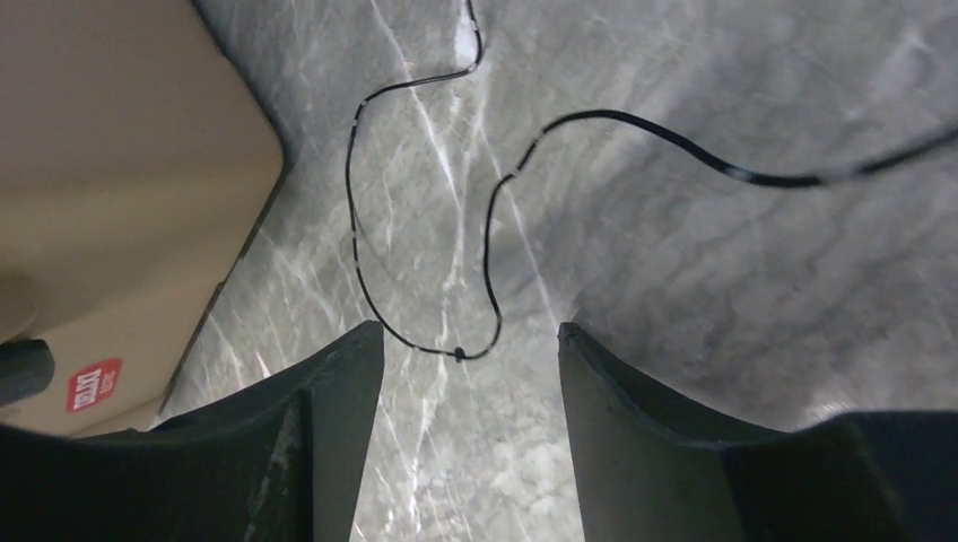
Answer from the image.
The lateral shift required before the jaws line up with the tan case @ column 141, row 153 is 10.9cm to the left.
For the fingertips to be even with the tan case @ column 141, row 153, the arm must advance 5.1cm.
